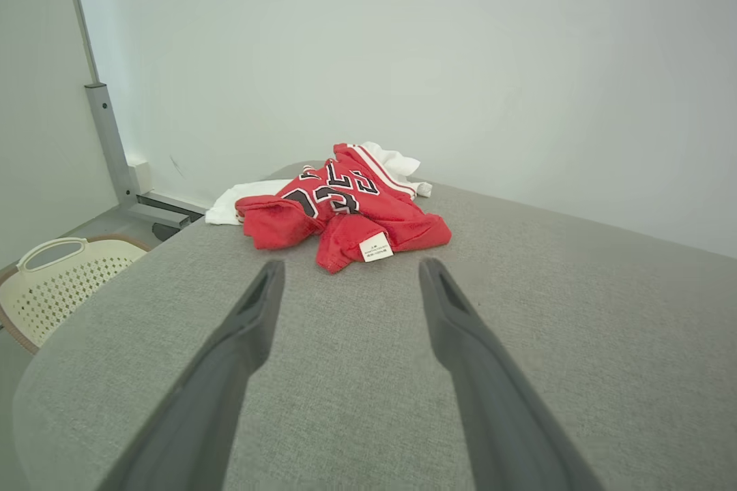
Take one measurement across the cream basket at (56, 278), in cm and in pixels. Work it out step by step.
Physical size ≈ 23.2 cm
Edge pixels: (3, 327), (106, 234)
Size in the image = √((106 − 3)² + (327 − 234)²) = 139 px
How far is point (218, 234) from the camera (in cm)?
36.0
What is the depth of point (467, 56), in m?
0.571
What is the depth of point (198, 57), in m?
0.715
